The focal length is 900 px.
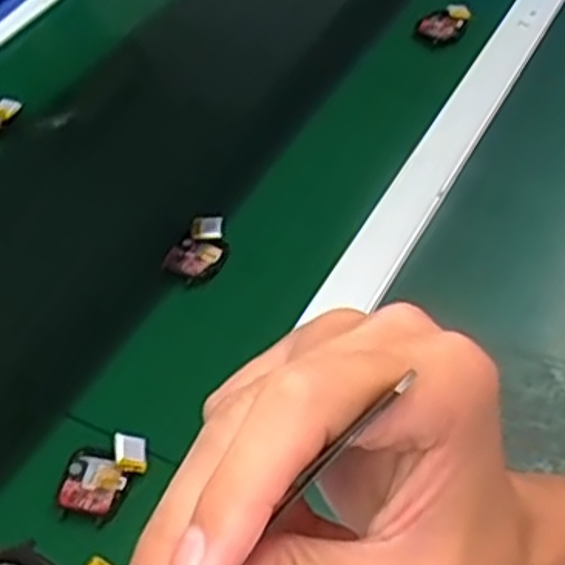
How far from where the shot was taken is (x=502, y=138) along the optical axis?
70.8 centimetres

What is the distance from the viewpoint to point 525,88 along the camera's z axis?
2.428 feet

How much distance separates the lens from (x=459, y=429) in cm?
21.5

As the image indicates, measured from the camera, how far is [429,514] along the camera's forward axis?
0.731 ft

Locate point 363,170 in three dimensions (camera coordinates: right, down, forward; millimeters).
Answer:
(86, -117, 946)

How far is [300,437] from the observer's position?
191mm

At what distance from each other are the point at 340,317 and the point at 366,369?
0.053m

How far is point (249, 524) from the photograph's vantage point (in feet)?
0.620

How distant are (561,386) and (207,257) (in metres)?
0.254

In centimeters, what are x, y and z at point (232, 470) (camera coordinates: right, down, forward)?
(-1.1, 4.0, 19.2)

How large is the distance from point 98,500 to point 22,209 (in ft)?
1.063

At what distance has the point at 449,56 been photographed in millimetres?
843

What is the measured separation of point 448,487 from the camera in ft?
0.726

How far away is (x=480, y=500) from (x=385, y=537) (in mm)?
30

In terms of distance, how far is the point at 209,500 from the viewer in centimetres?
19.3

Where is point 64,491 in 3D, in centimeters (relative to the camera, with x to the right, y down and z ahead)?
(-12.5, 12.0, 51.2)

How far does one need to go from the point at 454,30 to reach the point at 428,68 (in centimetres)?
4.5

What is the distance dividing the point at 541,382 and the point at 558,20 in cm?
41.8
